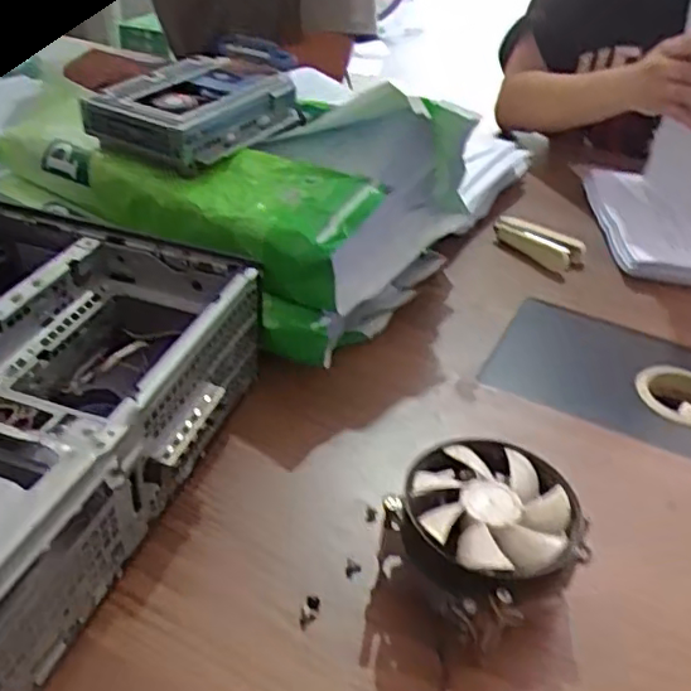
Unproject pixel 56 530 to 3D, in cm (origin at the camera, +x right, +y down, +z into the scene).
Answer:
(-13.1, 8.4, 33.1)

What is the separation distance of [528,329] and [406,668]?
0.36m

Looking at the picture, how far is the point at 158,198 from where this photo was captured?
63.6 centimetres

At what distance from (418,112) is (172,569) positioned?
41.8 cm

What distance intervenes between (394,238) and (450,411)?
0.18 meters

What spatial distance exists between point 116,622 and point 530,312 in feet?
1.50

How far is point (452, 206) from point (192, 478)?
1.264 feet

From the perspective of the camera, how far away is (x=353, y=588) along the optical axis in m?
0.42

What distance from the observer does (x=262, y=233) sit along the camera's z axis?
56.5 cm

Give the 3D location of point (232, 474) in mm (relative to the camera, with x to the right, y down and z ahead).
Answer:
(-77, 88, 496)

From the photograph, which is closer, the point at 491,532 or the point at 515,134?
the point at 491,532

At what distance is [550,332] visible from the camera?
0.66 m

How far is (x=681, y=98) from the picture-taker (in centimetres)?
79.8

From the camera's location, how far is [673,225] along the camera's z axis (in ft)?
2.92

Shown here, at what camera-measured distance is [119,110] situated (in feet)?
2.15

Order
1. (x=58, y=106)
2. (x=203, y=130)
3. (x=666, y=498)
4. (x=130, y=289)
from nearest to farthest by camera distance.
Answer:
(x=666, y=498) → (x=130, y=289) → (x=203, y=130) → (x=58, y=106)

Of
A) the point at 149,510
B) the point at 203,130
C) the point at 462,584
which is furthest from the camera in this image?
the point at 203,130

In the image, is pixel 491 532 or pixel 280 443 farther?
pixel 280 443

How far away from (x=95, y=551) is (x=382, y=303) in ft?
1.09

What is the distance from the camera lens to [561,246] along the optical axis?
76.3 cm

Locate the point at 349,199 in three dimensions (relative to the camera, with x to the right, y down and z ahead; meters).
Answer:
(0.003, -0.113, 0.565)

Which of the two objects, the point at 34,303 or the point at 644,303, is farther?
the point at 644,303

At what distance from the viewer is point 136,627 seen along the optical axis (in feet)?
1.30
